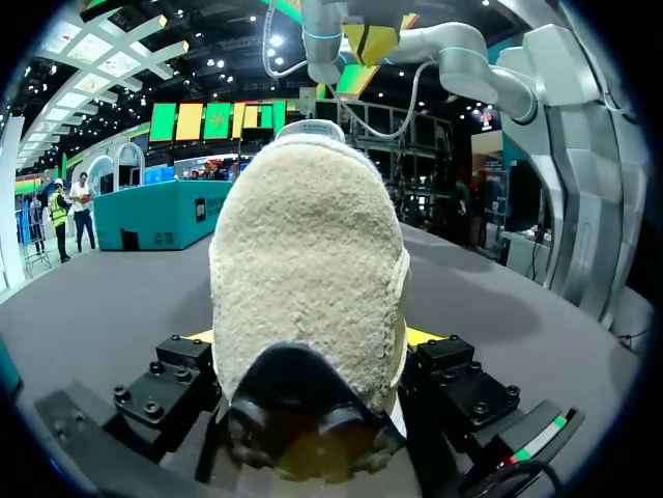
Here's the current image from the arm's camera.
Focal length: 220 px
In this image, the depth of the surface at 275,97 is roughly 4.37 m.
The surface at 192,340 lies at roughly 0.08 m from the camera.
The surface at 400,181 appears at a camera distance of 2.43 m.
Seen from the camera, the surface at 384,73 lies further off than the surface at 386,379 by about 3.82 m.
Of the pair the surface at 211,148 and the surface at 403,214, the one farther out is the surface at 211,148.
